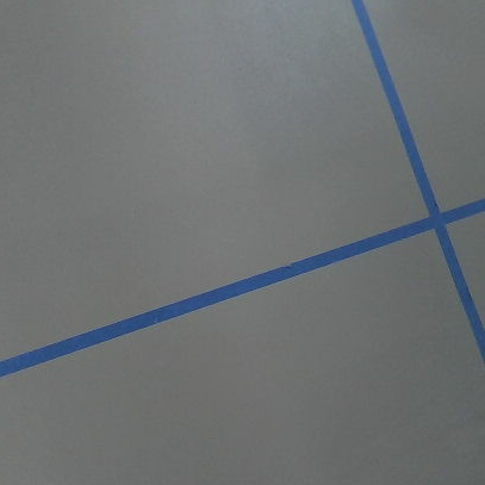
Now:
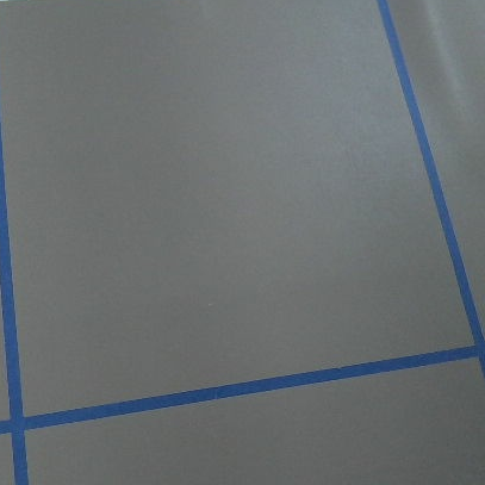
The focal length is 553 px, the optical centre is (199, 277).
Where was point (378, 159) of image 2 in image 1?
[303, 14]
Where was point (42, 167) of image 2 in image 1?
out of view
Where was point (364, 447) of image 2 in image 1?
[325, 346]
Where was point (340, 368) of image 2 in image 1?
[290, 266]
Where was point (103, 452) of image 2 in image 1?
[35, 405]
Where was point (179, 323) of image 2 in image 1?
[99, 244]
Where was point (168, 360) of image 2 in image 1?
[94, 288]
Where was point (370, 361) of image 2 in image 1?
[321, 252]
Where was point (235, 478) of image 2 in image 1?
[191, 405]
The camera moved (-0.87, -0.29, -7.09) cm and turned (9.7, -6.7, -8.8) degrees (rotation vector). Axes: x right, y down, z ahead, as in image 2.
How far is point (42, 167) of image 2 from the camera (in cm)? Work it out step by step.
Same point in image 1: out of view, so can't triangulate
Estimated depth ≈ 50.4 cm
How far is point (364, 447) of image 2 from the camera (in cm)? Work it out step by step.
Same point in image 1: (325, 346)
Lens distortion: small
With the camera's turn undone = (325, 346) rotated by (-9.7, 6.7, 8.8) degrees = (381, 473)
Disparity in y = 473 - 447 = 26 px
Pixels from centre = 473 - 277 = 196 px
Depth = (focal length * move down - pixels from centre * move ahead) / disparity = (553 * (-0.29) - 196 * (-7.09)) / 26 = (-160.37 - (-1389.64)) / 26 = 1229.27 / 26 = 47.3 cm
